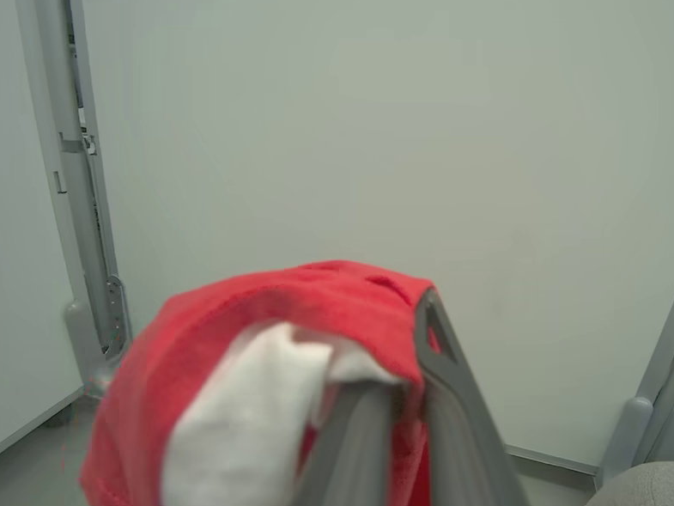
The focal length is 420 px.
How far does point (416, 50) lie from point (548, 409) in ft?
1.963

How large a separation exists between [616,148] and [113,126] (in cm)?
81.2

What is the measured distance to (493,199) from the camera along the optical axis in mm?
598

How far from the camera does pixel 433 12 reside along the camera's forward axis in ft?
1.804

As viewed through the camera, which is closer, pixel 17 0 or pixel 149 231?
pixel 17 0

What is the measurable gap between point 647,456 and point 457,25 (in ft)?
2.406

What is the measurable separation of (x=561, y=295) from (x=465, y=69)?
354 millimetres

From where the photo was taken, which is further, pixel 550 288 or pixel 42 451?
pixel 42 451

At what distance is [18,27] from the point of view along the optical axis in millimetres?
650

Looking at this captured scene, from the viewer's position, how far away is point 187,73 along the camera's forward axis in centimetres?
71.6

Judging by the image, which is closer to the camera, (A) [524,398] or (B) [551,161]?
(B) [551,161]

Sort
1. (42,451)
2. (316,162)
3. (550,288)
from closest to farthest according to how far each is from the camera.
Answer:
(550,288) → (316,162) → (42,451)

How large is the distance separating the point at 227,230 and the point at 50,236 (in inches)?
10.74

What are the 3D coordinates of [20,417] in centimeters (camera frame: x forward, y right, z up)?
(71.7, -52.3, -27.3)

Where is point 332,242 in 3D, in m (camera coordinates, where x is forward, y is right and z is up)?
(0.714, -0.006, 0.017)

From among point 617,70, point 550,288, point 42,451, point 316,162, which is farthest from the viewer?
point 42,451

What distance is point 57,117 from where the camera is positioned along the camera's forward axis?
74.5cm

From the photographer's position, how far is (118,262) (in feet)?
2.976

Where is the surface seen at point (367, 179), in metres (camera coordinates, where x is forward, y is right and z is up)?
(0.662, 0.048, 0.113)

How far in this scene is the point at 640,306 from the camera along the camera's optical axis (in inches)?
21.89

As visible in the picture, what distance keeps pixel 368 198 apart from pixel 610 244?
36.5cm

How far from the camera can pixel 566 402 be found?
636 millimetres

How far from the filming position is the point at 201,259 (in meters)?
0.827
